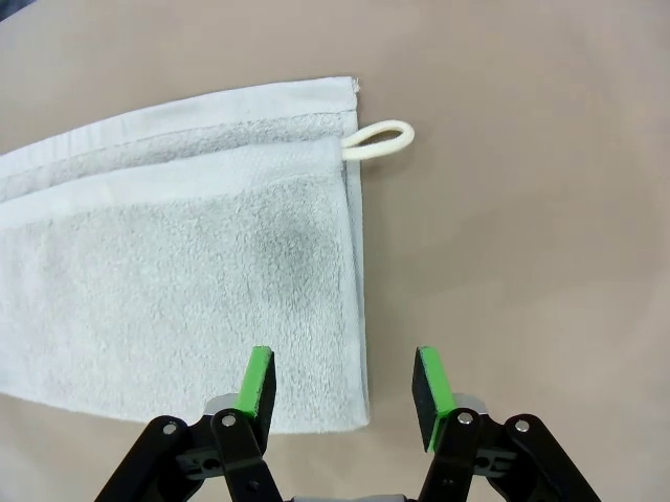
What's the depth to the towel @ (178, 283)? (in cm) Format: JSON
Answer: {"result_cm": 19.7}
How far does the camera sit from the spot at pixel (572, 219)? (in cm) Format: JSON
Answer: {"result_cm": 17.6}
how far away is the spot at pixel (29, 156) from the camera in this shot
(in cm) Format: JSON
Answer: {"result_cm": 18.9}
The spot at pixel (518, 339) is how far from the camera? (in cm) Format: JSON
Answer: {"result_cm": 19.1}
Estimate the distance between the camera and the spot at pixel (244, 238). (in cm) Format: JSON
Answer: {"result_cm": 18.9}
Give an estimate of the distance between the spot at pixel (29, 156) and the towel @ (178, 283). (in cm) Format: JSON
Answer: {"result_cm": 14.6}
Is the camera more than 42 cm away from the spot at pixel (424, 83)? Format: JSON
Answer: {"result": false}
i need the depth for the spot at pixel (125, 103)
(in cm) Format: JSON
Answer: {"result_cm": 18.0}
